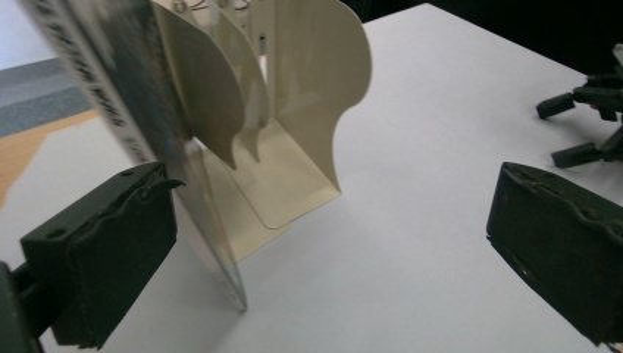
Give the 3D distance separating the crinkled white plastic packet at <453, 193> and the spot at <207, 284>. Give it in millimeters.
I can't see the crinkled white plastic packet here.

what is distance of the book at <110, 94> to the camera
Give it in millimeters.
85 millimetres

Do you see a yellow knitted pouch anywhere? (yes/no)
no

